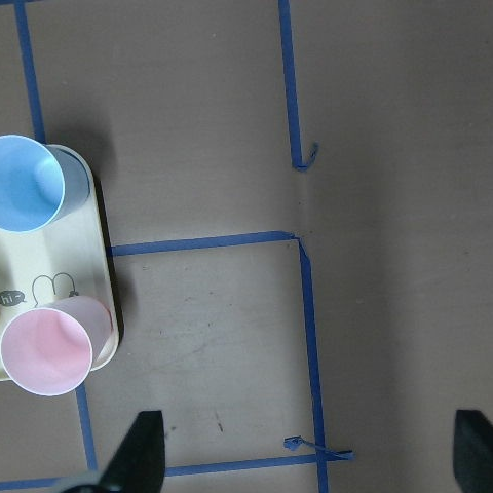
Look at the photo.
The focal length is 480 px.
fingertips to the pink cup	0.354 meters
